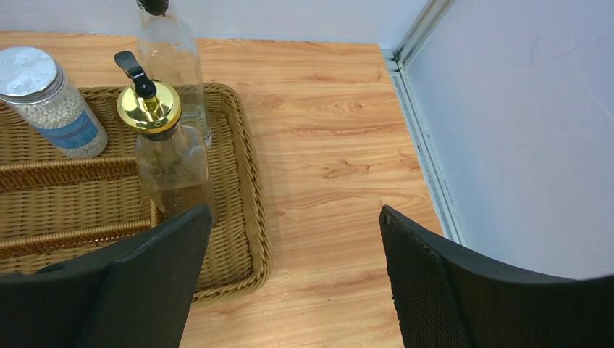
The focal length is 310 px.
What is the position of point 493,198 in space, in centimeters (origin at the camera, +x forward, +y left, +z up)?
(50.7, -31.0, -4.3)

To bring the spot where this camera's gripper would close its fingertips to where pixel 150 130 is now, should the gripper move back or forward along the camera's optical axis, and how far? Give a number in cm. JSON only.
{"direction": "forward", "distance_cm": 3.5}

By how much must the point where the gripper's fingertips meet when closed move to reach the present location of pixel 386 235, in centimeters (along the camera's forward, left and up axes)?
(-1.4, -4.1, -0.8)

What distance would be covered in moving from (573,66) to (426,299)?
447 millimetres

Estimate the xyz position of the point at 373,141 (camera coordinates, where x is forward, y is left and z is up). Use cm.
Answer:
(54.9, -12.3, 5.3)

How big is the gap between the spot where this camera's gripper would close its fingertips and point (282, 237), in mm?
306

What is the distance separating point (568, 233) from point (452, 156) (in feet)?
0.735

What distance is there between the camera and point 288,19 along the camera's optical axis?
0.551m

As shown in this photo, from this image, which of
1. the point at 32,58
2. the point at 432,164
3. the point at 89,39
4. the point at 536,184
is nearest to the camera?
the point at 32,58

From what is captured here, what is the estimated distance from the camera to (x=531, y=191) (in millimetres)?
442

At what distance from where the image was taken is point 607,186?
0.358 metres

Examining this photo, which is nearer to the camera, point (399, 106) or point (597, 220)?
point (597, 220)

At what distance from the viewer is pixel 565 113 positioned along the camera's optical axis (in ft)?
1.285

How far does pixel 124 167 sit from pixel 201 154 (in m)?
0.209

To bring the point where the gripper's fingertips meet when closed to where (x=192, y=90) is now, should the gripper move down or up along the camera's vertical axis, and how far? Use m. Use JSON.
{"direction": "up", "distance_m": 0.105}

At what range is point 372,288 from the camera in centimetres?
44.6

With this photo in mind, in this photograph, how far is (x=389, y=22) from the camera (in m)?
0.600

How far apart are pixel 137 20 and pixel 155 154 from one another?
40.1cm

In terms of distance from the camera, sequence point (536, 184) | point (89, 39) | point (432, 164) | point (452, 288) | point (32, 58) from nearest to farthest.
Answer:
point (452, 288), point (32, 58), point (536, 184), point (89, 39), point (432, 164)

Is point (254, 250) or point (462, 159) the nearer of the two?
point (254, 250)

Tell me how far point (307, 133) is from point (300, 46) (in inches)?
7.46

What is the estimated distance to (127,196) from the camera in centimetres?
41.2

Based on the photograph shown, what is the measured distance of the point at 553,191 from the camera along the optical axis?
415 millimetres

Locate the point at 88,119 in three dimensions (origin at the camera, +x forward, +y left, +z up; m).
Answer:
(0.367, 0.256, 0.062)

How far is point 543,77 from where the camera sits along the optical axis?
0.415m

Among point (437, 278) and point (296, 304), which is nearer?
point (437, 278)

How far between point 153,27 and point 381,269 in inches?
16.19
